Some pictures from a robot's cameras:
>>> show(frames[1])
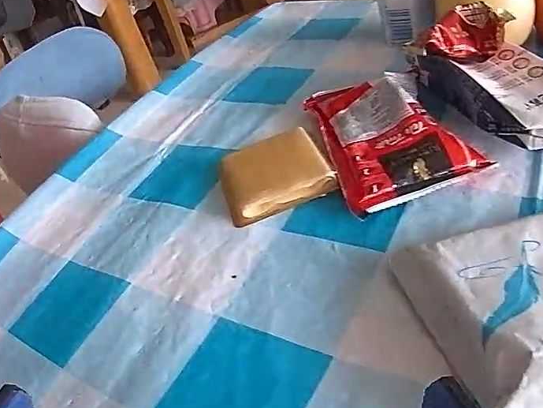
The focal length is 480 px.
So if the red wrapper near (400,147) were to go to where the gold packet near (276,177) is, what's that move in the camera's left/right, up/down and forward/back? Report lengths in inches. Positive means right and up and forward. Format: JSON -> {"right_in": -2.5, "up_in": -0.6, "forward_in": 0.8}
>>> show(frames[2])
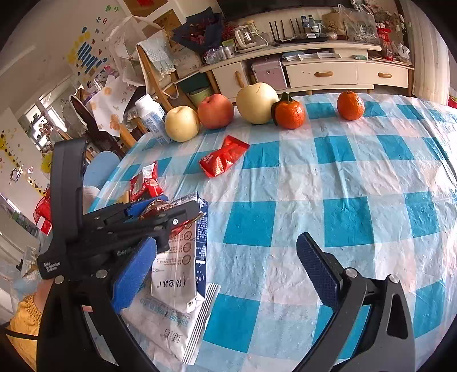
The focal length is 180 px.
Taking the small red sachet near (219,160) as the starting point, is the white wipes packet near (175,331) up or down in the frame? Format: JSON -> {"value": "down"}
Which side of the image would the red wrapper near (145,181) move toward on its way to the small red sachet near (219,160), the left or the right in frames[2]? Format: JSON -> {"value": "right"}
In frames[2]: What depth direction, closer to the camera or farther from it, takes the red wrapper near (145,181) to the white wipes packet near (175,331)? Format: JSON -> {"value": "closer"}
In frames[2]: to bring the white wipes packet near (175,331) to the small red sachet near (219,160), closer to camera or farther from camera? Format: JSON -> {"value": "farther"}
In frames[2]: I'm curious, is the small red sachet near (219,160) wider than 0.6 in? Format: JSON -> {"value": true}
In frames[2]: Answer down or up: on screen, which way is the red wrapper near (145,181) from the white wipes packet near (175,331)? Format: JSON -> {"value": "up"}
